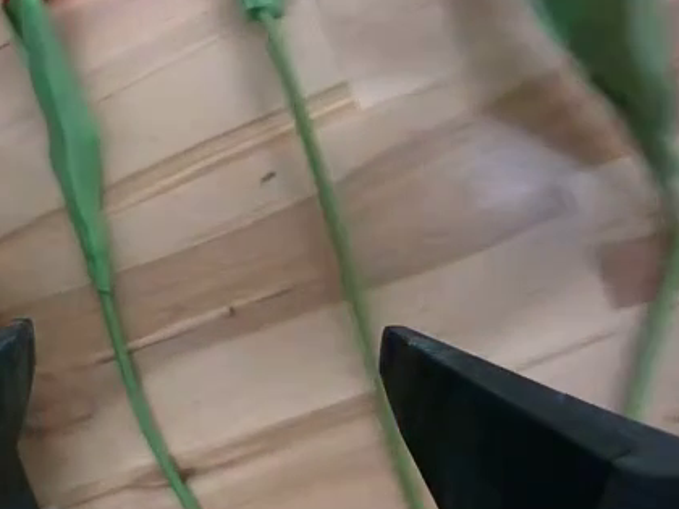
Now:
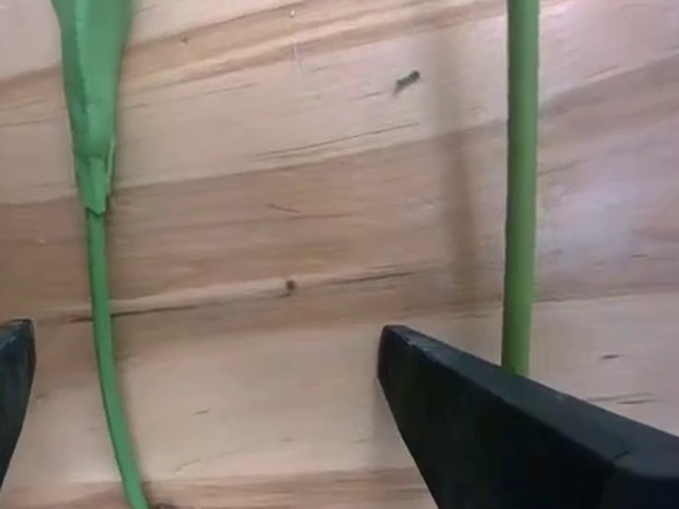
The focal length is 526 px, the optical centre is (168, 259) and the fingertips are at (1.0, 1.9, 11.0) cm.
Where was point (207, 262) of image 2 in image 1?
[178, 306]
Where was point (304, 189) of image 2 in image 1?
[225, 250]
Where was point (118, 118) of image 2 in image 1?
[108, 230]
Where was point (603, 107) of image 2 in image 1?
[374, 173]
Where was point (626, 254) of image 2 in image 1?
[415, 249]
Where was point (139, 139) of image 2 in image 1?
[123, 240]
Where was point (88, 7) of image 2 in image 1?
[76, 167]
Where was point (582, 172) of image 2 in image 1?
[374, 211]
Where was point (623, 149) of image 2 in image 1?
[391, 195]
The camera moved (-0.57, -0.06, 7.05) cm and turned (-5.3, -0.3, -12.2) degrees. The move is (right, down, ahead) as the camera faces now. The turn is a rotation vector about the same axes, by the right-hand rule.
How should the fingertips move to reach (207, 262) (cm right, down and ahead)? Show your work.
Match in image 1: (178, 306)
Lens distortion: small
Corrected for the turn = (178, 306) rotated by (5.3, 0.3, 12.2) degrees = (176, 259)
Parallax in x = 176 - 207 = -31 px
Pixels from centre = 176 - 168 = 8 px
Depth = (focal length × move right - pixels from centre × move ahead) / parallax = (526 × (-0.57) - 8 × 7.05) / (-31) = (-299.82 - 56.4) / (-31) = -356.22 / (-31) = 11.5 cm
Right of the camera = (x - centre x) × depth / focal length = (207 - 168) × 11.5 / 526 = 0.9 cm
Down from the camera = (y - centre y) × depth / focal length = (262 - 259) × 11.5 / 526 = 0.1 cm
Offset = (right, down, depth) - fingertips = (0.9, 0.1, 11.5) - (1.0, 1.9, 11.0) = (-0.1, -1.8, 0.5) cm
Between the fingers? maybe
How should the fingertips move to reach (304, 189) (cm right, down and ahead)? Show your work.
Match in image 1: (225, 250)
Lens distortion: small
Corrected for the turn = (225, 250) rotated by (5.3, 0.3, 12.2) degrees = (234, 214)
Parallax in x = 234 - 304 = -70 px
Pixels from centre = 234 - 168 = 66 px
Depth = (focal length × move right - pixels from centre × move ahead) / parallax = (526 × (-0.57) - 66 × 7.05) / (-70) = (-299.82 - 465.3) / (-70) = -765.12 / (-70) = 10.9 cm
Right of the camera = (x - centre x) × depth / focal length = (304 - 168) × 10.9 / 526 = 2.8 cm
Down from the camera = (y - centre y) × depth / focal length = (189 - 259) × 10.9 / 526 = -1.5 cm
Offset = (right, down, depth) - fingertips = (2.8, -1.5, 10.9) - (1.0, 1.9, 11.0) = (1.8, -3.4, -0.1) cm
Between the fingers? no
